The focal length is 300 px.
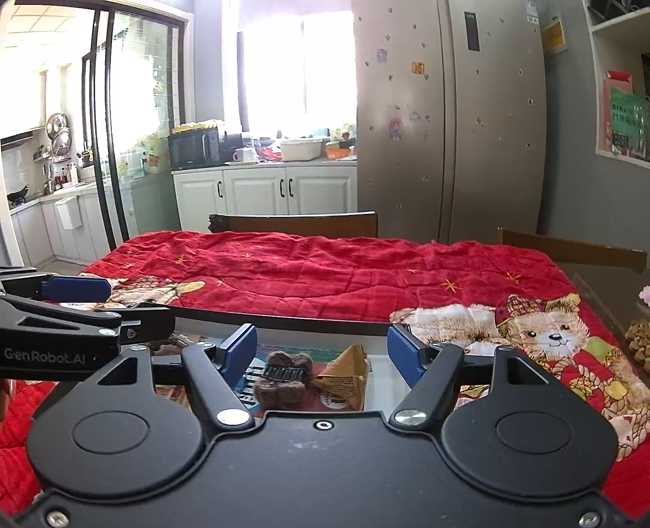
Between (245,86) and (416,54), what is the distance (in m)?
1.517

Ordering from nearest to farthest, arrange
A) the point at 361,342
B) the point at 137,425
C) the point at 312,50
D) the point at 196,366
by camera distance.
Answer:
1. the point at 137,425
2. the point at 196,366
3. the point at 361,342
4. the point at 312,50

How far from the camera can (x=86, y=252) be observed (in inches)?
91.47

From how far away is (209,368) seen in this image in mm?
77

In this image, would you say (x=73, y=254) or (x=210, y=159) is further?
(x=73, y=254)

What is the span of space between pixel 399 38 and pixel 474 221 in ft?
2.987

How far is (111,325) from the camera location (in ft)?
0.348

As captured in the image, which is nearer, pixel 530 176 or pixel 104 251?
pixel 530 176

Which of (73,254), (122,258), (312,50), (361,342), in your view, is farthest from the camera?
(73,254)

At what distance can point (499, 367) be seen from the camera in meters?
0.071

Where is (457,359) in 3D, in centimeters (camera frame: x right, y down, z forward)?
(4.1, 3.2, 8.2)

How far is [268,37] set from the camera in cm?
187.5

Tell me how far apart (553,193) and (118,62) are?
275.9 centimetres

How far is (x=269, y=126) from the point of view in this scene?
2.167m

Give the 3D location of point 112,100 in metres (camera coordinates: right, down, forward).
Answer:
(-1.364, -1.006, 1.412)

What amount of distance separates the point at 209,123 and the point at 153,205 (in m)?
0.746

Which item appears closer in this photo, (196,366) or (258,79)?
(196,366)

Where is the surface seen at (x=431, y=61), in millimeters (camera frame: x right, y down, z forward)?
(469, -847, 1058)

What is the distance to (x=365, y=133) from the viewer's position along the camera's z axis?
126.5 centimetres

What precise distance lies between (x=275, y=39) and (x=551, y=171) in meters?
2.077

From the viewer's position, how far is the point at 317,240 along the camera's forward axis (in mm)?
580

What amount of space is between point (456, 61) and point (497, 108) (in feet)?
0.905

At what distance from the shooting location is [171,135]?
190.2cm
